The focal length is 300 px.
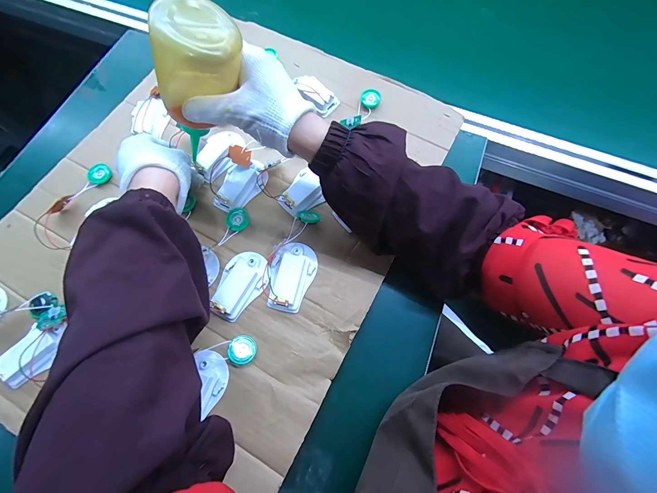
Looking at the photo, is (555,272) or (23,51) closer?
(555,272)

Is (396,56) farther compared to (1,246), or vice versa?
(396,56)

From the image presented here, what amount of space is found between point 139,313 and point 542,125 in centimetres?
163.8

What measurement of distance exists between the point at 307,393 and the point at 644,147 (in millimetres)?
1653

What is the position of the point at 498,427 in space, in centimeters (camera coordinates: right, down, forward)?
(13.3, 14.2, 23.3)

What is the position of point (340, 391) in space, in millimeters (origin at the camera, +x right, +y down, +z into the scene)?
(13, 154, 314)

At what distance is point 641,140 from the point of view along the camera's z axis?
3.838 feet

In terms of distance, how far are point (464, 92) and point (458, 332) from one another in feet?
4.075

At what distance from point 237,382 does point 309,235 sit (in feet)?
0.591

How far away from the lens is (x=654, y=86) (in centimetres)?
99.2

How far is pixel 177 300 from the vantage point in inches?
8.77

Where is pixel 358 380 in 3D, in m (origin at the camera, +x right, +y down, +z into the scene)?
(0.032, 0.144, 0.321)

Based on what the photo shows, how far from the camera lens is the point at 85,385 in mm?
156

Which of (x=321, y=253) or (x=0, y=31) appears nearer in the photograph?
(x=321, y=253)

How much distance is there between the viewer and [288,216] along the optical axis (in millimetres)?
373

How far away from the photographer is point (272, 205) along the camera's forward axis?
1.242 feet

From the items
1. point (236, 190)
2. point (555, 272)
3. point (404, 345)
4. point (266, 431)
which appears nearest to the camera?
point (555, 272)

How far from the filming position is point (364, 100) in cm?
42.7

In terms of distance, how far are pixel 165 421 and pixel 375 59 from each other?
159.6 cm

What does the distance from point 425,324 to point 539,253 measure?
142 millimetres

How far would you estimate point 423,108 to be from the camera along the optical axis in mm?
431

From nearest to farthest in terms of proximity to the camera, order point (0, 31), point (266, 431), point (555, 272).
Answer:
point (555, 272) < point (266, 431) < point (0, 31)

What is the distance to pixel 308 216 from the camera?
1.189ft
